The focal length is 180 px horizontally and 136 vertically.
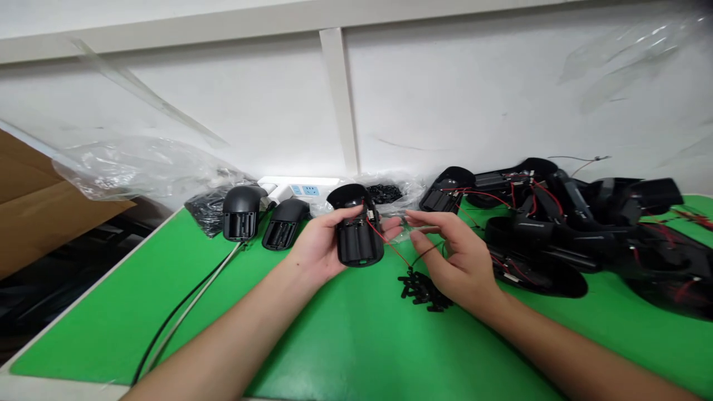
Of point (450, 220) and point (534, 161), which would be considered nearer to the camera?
point (450, 220)

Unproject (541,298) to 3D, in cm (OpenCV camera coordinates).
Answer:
(23.8, 17.2, 23.1)

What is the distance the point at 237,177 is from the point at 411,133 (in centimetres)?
37.6

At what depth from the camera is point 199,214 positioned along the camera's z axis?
13.13 inches

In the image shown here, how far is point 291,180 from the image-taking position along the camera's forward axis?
0.39 meters

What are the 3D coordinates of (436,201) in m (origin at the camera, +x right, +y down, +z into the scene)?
(0.134, 0.003, 0.311)

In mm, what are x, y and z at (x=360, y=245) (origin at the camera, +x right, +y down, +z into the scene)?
(-1, 69, 204)

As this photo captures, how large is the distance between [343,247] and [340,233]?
2.4cm

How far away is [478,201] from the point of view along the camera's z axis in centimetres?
34.4

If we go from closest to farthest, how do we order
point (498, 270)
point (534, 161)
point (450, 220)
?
point (450, 220), point (498, 270), point (534, 161)

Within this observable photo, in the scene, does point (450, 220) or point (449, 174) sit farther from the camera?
point (449, 174)

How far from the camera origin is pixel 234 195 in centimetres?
31.7

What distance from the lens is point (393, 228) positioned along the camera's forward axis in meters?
0.22

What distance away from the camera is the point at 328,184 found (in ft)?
1.22

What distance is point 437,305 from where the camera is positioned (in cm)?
23.3

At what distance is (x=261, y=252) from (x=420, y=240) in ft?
0.95

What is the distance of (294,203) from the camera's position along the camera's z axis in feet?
1.17

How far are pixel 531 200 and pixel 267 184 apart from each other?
1.620 feet

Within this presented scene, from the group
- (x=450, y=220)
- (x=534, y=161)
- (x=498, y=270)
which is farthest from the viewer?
(x=534, y=161)

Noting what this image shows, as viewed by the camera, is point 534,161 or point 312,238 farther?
point 534,161

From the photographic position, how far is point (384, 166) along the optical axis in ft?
1.20

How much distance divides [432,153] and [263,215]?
0.36 metres

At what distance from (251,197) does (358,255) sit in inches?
9.74
